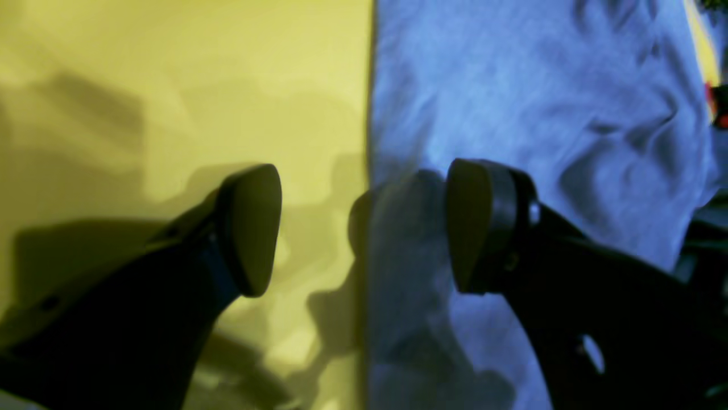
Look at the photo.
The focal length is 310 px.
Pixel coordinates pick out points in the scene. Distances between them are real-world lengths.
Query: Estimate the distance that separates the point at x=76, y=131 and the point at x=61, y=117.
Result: approx. 0.5 cm
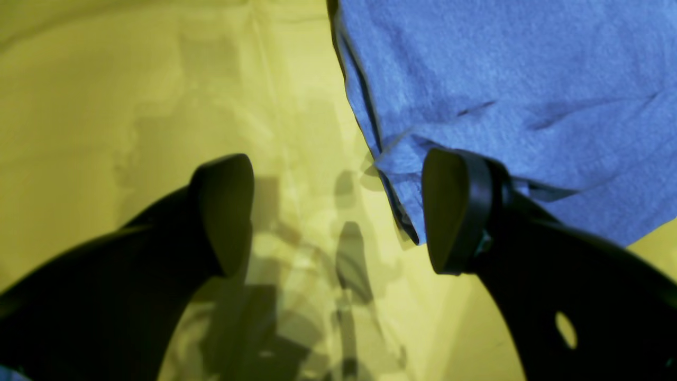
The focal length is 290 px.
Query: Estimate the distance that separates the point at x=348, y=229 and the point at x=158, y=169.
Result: approx. 14.8 cm
